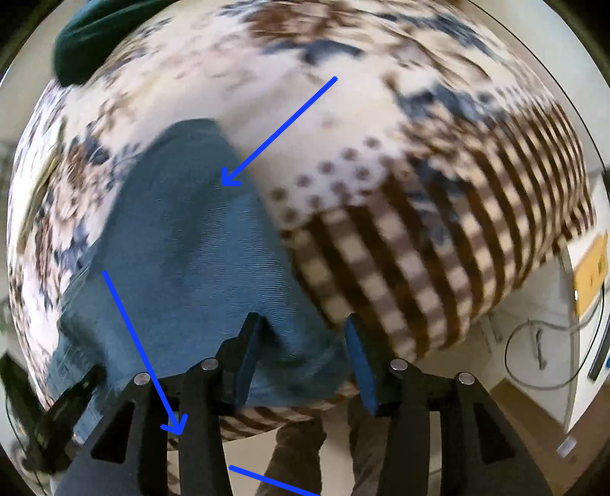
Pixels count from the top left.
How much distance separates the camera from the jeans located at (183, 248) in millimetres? 123
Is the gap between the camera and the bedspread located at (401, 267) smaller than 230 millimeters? Yes.
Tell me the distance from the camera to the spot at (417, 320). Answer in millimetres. 120
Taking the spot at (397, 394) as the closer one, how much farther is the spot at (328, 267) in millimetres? 61
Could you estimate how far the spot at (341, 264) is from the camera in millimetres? 124
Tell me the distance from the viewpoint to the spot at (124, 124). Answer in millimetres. 144
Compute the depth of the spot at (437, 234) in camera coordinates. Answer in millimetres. 119
